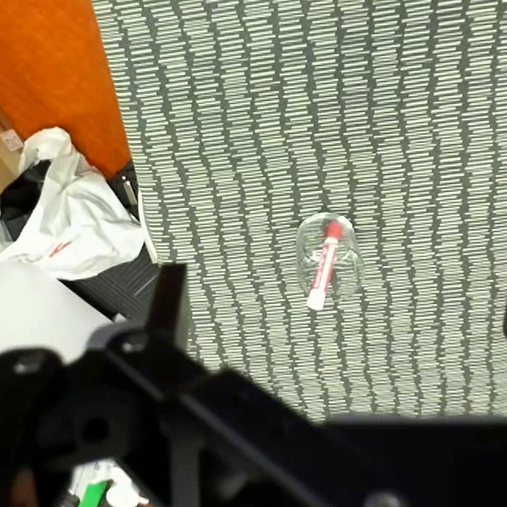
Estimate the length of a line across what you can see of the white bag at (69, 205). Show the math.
Physical size ≈ 28.2 cm
Edge pixels: (55, 276), (81, 154)
Size in the image = sqrt((81 - 55)^2 + (276 - 154)^2) = 125 px
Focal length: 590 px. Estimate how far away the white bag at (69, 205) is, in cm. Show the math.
Distance = focal length * physical size / size in the image = 590 * 28.2 / 125 = 133.1 cm
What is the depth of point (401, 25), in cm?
65.6
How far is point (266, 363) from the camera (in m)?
0.88
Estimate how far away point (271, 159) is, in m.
0.73
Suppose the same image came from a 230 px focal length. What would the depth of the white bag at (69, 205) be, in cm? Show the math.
Distance = focal length * physical size / size in the image = 230 * 28.2 / 125 = 51.9 cm
